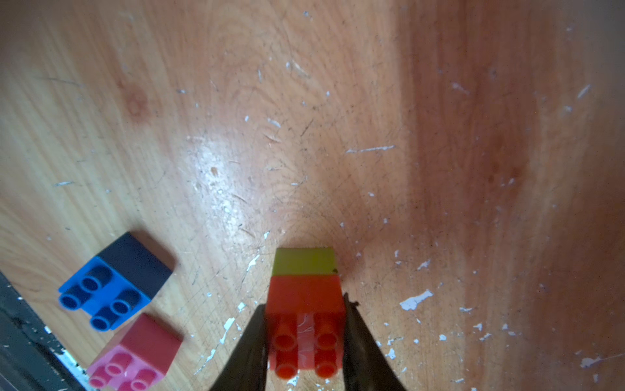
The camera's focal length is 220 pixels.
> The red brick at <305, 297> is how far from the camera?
3.4 in
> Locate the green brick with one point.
<303, 261>
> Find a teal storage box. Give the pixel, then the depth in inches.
Not in the image
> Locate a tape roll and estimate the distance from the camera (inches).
Not in frame
